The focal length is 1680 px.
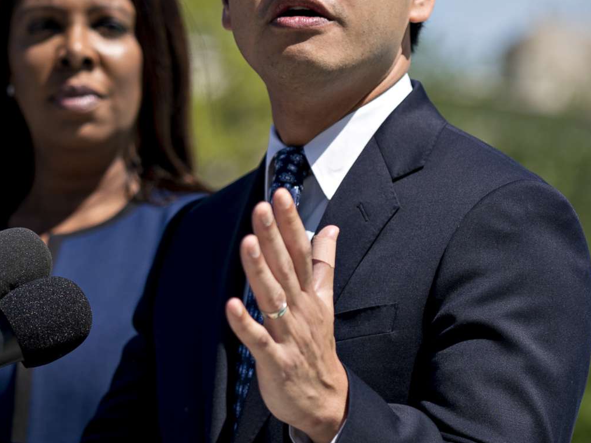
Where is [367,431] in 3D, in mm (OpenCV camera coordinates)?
(103, 298, 2382)

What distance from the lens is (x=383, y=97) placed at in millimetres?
3081

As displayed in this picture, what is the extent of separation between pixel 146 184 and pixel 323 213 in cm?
146

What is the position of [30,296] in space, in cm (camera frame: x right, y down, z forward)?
(-39, 11, 250)

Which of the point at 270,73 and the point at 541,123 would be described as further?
the point at 541,123

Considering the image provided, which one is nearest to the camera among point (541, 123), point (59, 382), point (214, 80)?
point (59, 382)

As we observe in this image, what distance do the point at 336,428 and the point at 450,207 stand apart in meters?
0.58

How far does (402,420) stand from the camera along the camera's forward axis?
2.45 metres

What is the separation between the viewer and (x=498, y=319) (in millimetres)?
2652

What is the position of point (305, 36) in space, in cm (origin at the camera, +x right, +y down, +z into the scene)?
(2, -33, 297)

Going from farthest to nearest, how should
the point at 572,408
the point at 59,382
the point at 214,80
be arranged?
the point at 214,80 → the point at 59,382 → the point at 572,408

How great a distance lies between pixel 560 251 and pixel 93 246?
1.65 metres

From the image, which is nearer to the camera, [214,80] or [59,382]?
[59,382]

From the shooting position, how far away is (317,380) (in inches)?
92.8

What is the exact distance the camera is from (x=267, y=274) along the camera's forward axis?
2327mm

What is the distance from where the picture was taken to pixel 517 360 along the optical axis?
2.62 meters

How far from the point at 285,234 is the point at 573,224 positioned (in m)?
0.66

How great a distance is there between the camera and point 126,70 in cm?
430

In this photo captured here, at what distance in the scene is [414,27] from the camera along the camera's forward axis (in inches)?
131

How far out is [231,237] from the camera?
10.5 feet

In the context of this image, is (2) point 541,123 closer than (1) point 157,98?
No

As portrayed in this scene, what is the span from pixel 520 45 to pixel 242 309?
68052 millimetres

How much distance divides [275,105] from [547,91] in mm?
51855
